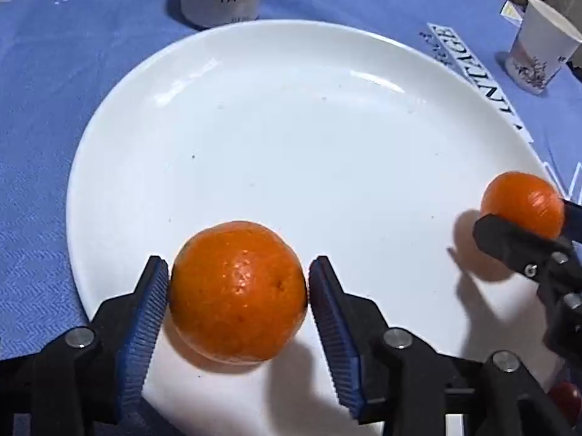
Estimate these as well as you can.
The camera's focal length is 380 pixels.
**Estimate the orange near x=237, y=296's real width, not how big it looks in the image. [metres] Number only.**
0.04

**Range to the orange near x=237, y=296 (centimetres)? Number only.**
10

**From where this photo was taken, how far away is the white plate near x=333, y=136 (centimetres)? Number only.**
21

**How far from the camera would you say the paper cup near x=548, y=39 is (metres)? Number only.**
0.25

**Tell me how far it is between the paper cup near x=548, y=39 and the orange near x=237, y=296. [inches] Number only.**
14

